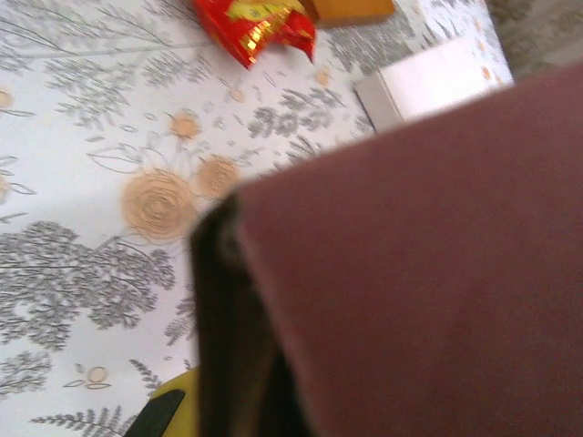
**Question:** Does point 148,83 lie farther from the camera than point 111,374?
**Answer:** yes

**Question:** Does point 16,361 lie farther from the camera than point 113,37?
**Answer:** no

**Question:** Does point 97,400 lie farther from the camera than point 143,134?
**Answer:** no

**Question:** What distance separates point 80,177 from the camera?
**Answer:** about 7.2 inches

